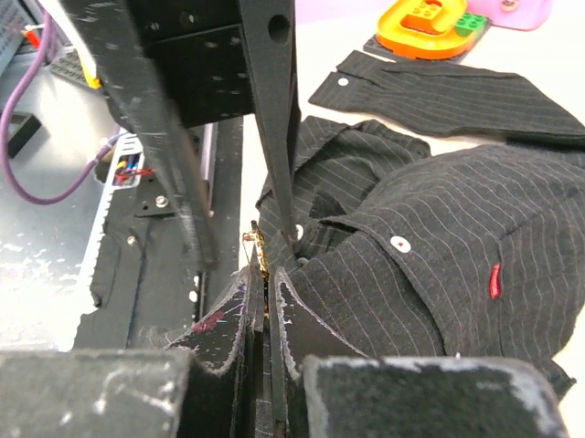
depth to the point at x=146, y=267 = 15.6 in
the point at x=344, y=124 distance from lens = 18.3 in
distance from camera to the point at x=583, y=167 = 14.6 in
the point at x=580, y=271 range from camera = 11.9 in
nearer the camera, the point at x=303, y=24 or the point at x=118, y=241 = the point at x=118, y=241
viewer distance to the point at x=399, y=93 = 19.7 in
